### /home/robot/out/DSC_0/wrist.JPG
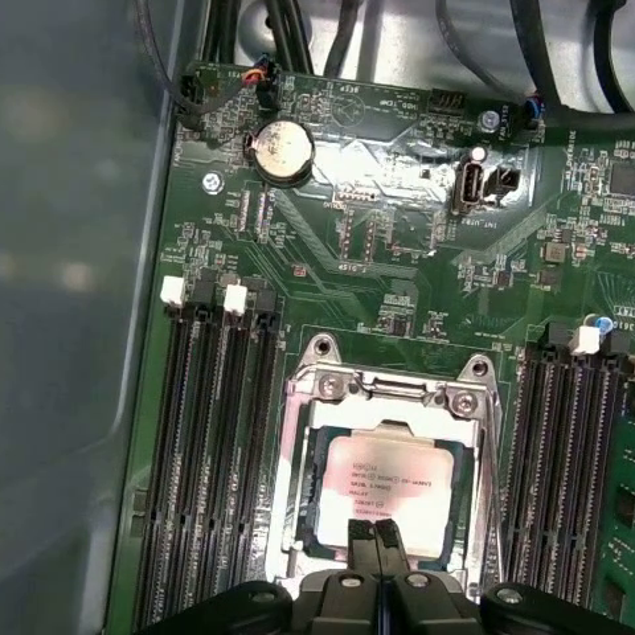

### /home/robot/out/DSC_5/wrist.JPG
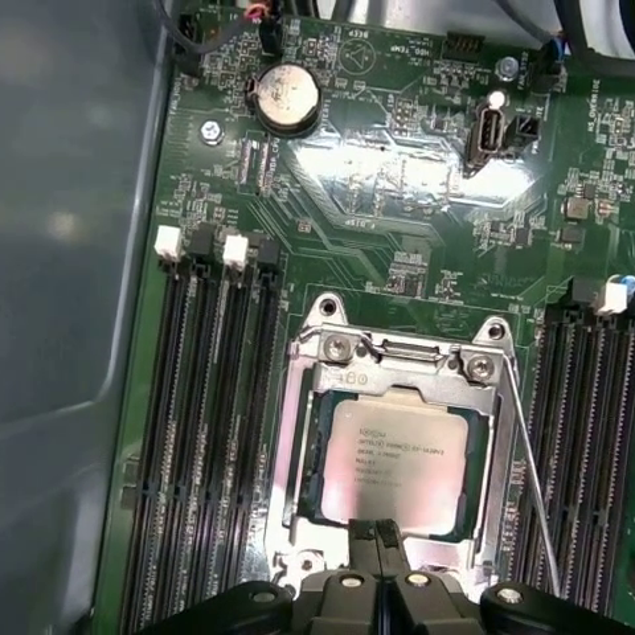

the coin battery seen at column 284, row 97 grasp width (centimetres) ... 2.2
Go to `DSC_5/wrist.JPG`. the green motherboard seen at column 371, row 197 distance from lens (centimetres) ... 17.4
